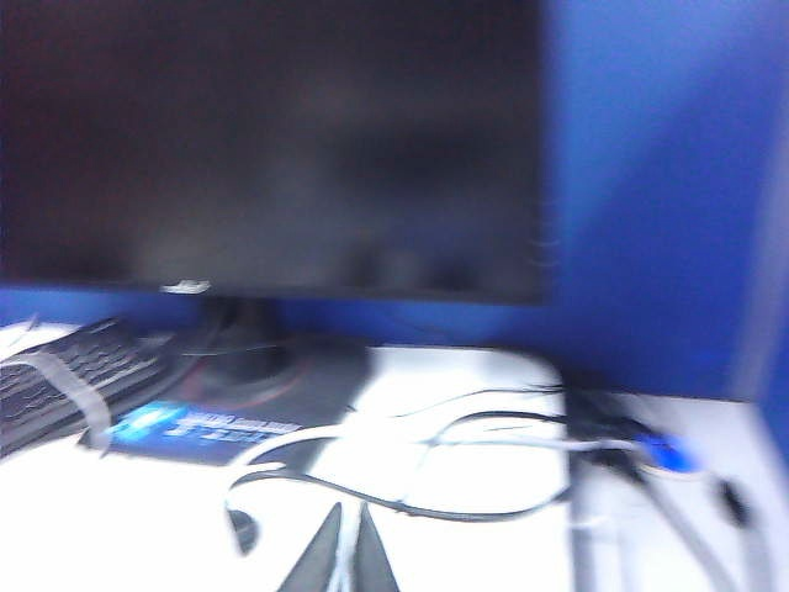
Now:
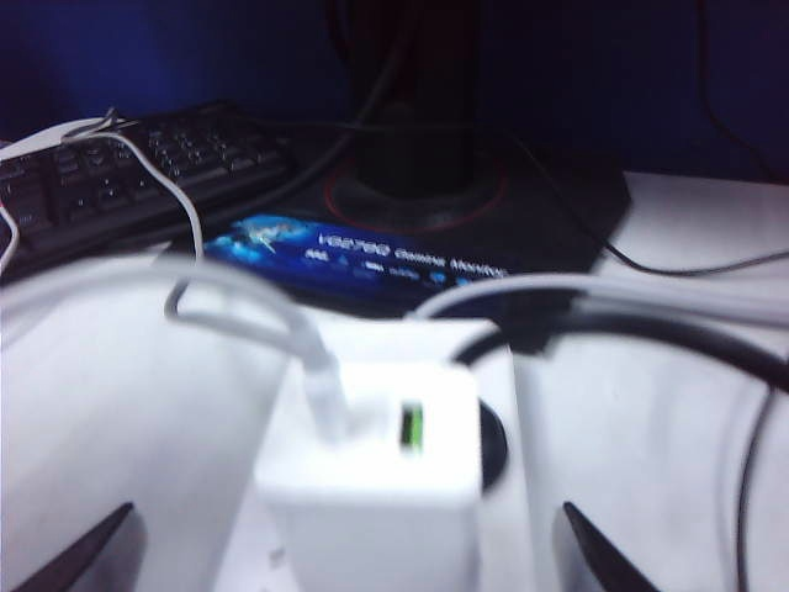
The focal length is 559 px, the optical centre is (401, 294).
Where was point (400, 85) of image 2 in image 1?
[226, 322]
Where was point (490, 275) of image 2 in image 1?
[285, 432]
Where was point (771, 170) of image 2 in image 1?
[464, 337]
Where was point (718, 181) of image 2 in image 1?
[434, 347]
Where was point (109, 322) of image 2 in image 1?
[42, 495]
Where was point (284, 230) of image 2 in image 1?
[158, 415]
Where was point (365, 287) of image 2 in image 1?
[209, 450]
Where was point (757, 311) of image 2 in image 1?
[429, 434]
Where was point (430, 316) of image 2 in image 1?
[246, 464]
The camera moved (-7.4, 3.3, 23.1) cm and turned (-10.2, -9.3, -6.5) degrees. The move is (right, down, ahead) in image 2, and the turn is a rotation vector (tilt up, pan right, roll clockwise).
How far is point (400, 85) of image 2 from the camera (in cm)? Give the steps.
Match in image 1: (226, 322)
Lens distortion: small
With the camera's turn undone = (226, 322) rotated by (10.2, 9.3, 6.5) degrees = (324, 208)
Disparity in y = 208 - 85 = 123 px
Pixels from centre = 208 - 294 = -86 px
Depth = (focal length * move down - pixels from centre * move ahead) / disparity = (559 * 3.3 - (-86) * 23.1) / 123 = (1844.7 - (-1986.6)) / 123 = 3831.3 / 123 = 31.1 cm
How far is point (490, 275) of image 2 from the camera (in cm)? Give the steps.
Match in image 1: (285, 432)
Lens distortion: small
With the camera's turn undone = (285, 432) rotated by (10.2, 9.3, 6.5) degrees = (371, 320)
Disparity in x = 371 - 490 = -119 px
Pixels from centre = 371 - 401 = -30 px
Depth = (focal length * move right - pixels from centre * move ahead) / disparity = (559 * (-7.4) - (-30) * 23.1) / (-119) = (-4136.6 - (-693)) / (-119) = -3443.6 / (-119) = 28.9 cm
